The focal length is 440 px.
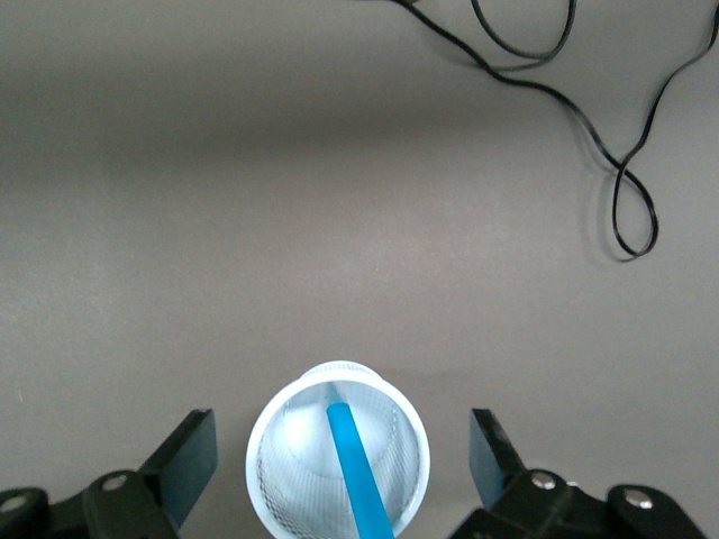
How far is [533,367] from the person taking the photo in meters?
0.32

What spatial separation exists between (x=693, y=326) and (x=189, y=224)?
393mm

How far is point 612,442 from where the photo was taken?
31.7 cm

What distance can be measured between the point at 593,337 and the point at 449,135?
0.19 metres

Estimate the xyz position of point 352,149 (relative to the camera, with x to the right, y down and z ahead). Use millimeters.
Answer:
(-8, -94, 336)

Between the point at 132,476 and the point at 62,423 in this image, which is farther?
the point at 62,423

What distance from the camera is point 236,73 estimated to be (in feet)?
1.11

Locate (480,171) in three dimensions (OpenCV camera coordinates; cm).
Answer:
(9.2, -7.8, 34.1)

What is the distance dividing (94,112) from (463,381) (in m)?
0.34

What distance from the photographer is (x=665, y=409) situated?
1.062 ft

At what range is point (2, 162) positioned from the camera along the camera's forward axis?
0.32 m

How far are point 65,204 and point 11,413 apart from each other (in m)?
0.15

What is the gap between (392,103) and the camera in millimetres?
344

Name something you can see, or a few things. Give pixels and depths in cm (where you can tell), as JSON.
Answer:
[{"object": "blue marker", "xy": [360, 469], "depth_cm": 22.2}, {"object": "white cup", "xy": [337, 458]}]

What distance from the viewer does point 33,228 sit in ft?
1.01

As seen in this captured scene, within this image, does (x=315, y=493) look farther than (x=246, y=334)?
No

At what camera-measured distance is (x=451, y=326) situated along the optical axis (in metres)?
0.32
